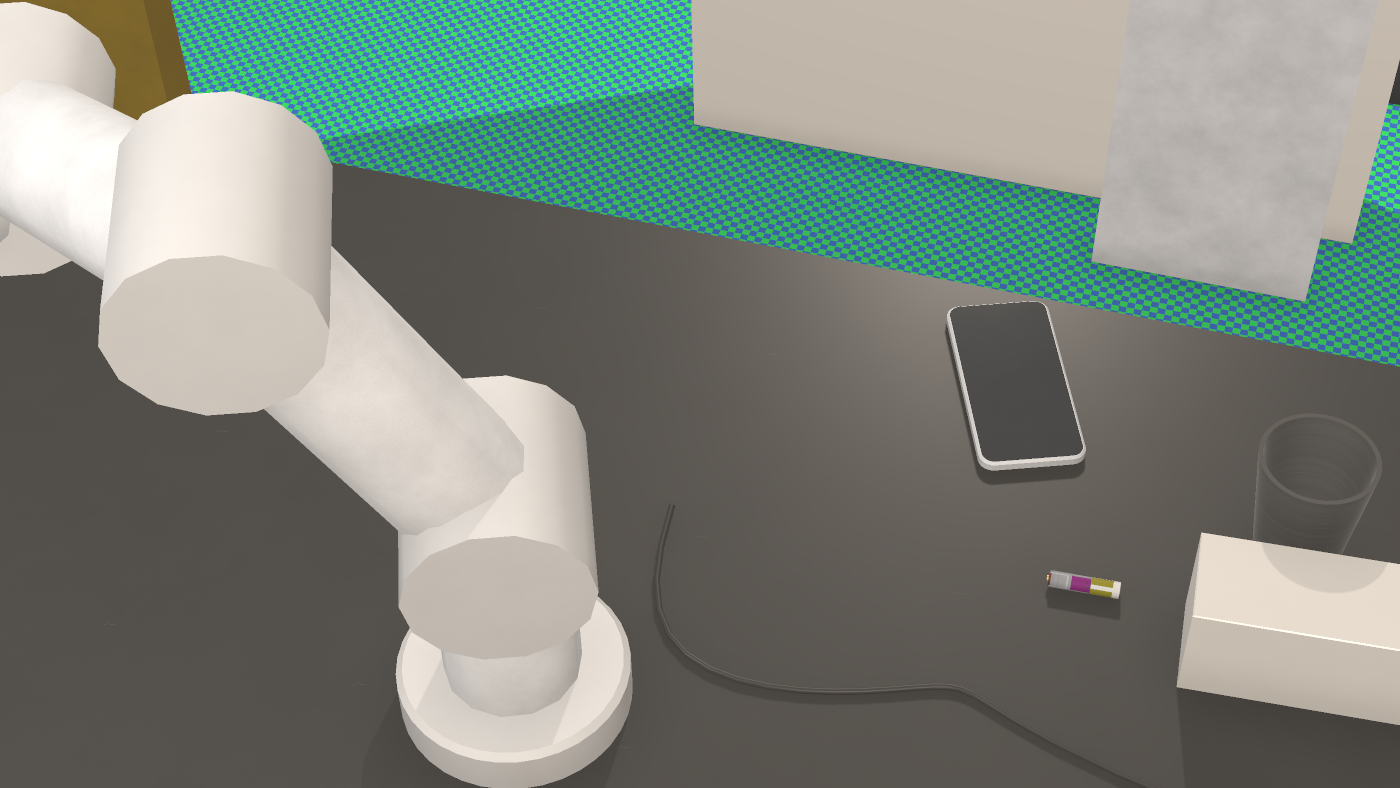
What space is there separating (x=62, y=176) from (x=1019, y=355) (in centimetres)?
67.3

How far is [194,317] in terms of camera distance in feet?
3.497

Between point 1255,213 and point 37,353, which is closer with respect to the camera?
point 37,353

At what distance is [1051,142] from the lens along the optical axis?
2901 mm

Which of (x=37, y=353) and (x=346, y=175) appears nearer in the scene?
(x=37, y=353)

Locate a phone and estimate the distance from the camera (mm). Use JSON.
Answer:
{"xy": [1015, 386], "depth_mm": 1551}

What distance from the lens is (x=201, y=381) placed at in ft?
3.597

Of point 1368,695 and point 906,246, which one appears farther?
point 906,246

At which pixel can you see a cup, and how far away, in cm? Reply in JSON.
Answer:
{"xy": [1316, 473], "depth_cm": 143.8}

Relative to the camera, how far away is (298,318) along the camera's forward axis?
1.072m

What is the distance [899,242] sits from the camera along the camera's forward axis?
2898mm

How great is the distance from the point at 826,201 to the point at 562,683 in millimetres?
1675

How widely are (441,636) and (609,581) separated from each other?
216mm

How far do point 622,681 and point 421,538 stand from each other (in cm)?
19.6

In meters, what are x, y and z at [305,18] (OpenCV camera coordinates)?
(-0.544, -0.518, 3.221)

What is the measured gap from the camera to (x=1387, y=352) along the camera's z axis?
275.7cm

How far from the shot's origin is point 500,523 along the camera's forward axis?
1.206 m

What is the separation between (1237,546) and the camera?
137.6cm

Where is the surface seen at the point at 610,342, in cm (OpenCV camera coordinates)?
(-6.1, -3.5, 159.6)
